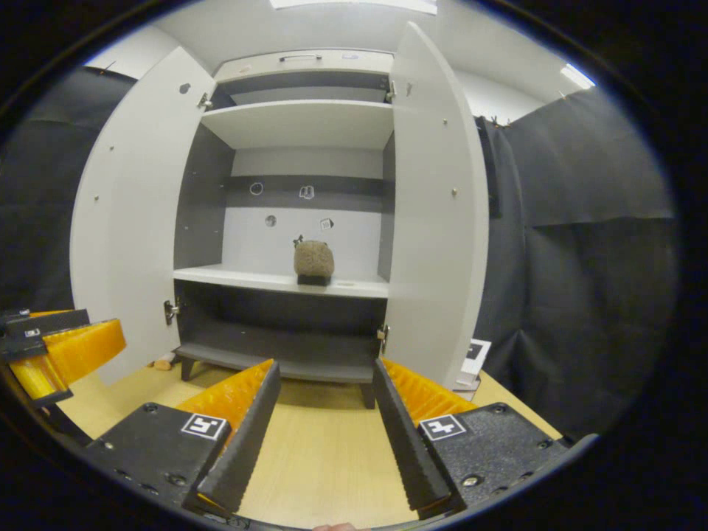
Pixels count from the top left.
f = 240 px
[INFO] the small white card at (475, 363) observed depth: 50.9cm
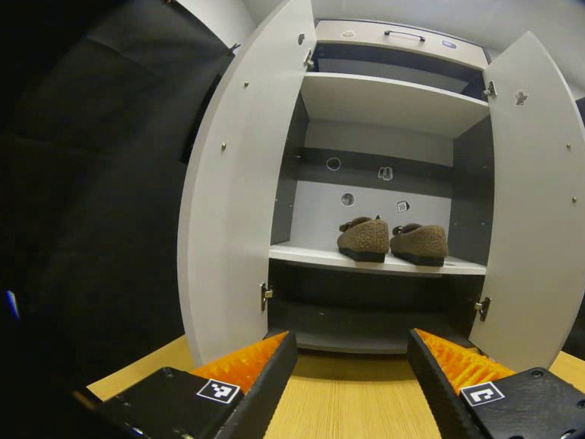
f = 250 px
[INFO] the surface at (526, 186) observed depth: 24.7cm
